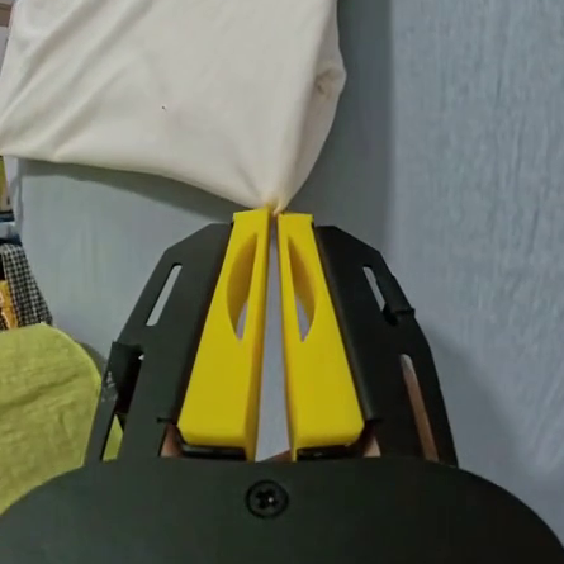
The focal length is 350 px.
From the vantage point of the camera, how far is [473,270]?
0.22 m

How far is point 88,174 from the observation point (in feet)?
1.39

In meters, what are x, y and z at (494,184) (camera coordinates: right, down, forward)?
(0.140, -0.060, 0.201)

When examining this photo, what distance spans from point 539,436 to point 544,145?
212 mm

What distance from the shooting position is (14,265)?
1325 mm

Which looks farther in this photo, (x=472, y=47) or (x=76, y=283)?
(x=76, y=283)

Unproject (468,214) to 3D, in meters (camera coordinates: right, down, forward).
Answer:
(0.125, -0.042, 0.215)

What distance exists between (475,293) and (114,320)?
43.3 centimetres

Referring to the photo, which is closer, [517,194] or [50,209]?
[517,194]

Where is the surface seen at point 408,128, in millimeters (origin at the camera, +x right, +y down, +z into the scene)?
(89, -104, 220)

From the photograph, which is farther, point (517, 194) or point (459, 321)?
point (459, 321)

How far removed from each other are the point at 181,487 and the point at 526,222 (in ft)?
0.78

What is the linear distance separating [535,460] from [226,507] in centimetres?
29.3

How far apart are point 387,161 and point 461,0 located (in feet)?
0.43

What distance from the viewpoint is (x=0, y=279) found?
1.34 metres

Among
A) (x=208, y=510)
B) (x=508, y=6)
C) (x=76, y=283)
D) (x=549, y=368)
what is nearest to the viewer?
(x=208, y=510)

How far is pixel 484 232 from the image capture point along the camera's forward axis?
21.2 cm

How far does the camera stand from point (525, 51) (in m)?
0.17

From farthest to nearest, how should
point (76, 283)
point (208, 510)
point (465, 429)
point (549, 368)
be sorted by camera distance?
1. point (76, 283)
2. point (465, 429)
3. point (549, 368)
4. point (208, 510)

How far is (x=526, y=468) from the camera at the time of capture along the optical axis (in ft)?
0.74

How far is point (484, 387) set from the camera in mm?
234

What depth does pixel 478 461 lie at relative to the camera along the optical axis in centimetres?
24.7

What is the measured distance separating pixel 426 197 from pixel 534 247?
81 mm
